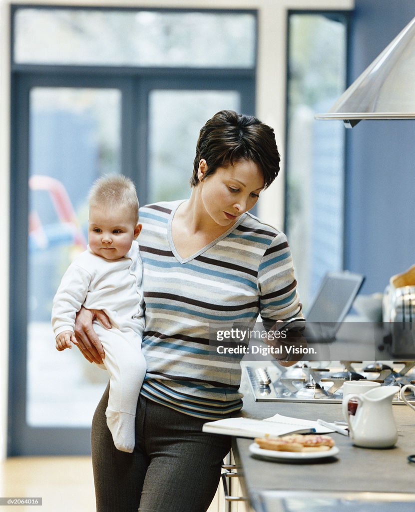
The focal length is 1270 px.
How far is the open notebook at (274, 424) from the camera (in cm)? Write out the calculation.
Endpoints: (202, 431), (319, 424)
Actual span ≈ 22.6 cm
Apparent span = sqrt((319 - 202)^2 + (431 - 424)^2) = 117 px
Depth = focal length * actual span / apparent span = 1270 * 22.6 / 117 = 245.3 cm
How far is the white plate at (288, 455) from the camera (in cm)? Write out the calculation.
Endpoints: (249, 451), (337, 455)
Actual span ≈ 15.9 cm
Apparent span = sqrt((337 - 249)^2 + (455 - 451)^2) = 88 px
Depth = focal length * actual span / apparent span = 1270 * 15.9 / 88 = 229.5 cm
